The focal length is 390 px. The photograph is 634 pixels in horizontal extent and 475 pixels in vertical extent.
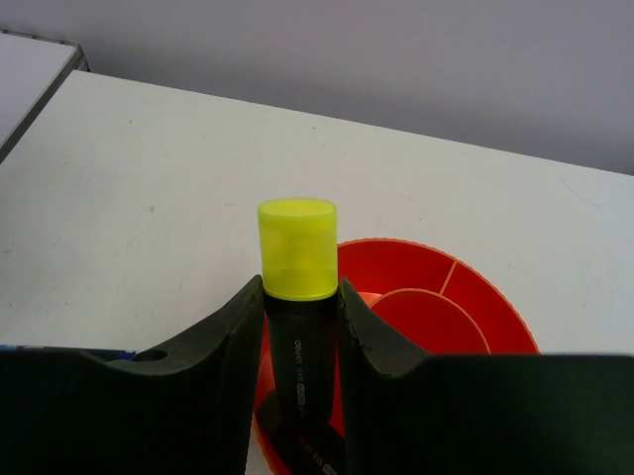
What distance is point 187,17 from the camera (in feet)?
1.240

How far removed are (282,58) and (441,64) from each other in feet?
0.536

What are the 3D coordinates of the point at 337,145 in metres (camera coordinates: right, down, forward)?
(0.020, -0.099, 0.396)

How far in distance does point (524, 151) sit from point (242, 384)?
1.585 ft

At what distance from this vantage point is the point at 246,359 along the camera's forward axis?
10.3cm

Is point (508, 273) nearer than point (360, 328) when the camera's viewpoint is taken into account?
No

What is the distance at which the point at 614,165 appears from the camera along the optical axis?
0.477 metres

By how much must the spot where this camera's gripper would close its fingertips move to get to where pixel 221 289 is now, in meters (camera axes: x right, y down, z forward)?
(-0.066, 0.018, 0.145)

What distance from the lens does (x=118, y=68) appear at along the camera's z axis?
0.433 m

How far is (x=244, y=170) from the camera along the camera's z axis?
1.183 feet

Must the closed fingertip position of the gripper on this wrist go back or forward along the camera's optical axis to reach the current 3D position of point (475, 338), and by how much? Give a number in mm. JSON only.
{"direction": "forward", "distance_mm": 27}

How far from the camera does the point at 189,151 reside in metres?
0.364

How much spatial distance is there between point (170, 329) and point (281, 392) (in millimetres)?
153

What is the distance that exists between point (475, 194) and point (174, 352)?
367 millimetres

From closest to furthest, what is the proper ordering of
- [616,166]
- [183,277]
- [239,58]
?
[183,277]
[239,58]
[616,166]

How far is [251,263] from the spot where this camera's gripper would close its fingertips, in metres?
0.167

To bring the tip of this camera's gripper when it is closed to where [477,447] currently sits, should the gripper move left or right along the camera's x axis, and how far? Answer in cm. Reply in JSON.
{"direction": "right", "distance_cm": 1.8}

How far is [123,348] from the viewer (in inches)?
10.27

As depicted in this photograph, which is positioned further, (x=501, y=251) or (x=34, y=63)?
(x=34, y=63)

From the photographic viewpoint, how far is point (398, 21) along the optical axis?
0.363 metres

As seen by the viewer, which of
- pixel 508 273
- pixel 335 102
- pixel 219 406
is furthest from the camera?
pixel 335 102

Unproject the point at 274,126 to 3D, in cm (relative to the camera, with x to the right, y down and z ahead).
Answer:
(-4.4, -12.1, 39.8)

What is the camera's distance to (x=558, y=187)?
16.19 inches

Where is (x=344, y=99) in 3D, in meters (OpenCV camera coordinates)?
(0.030, -0.162, 0.436)

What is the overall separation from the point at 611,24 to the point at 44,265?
20.44 inches

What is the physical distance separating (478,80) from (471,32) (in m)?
0.054

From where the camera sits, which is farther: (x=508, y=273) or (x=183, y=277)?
(x=508, y=273)
